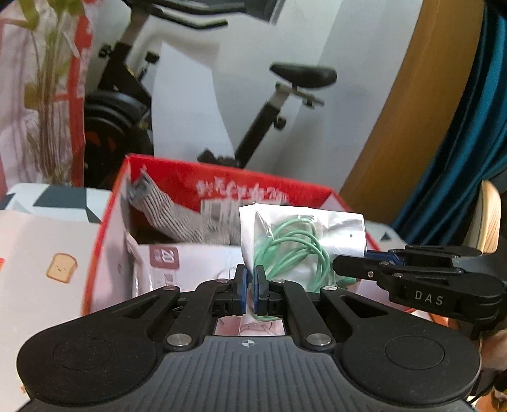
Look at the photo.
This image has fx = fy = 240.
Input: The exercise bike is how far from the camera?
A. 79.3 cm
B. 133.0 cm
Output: A
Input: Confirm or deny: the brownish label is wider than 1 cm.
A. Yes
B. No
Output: A
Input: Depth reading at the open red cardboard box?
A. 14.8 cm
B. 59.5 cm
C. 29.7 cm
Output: C
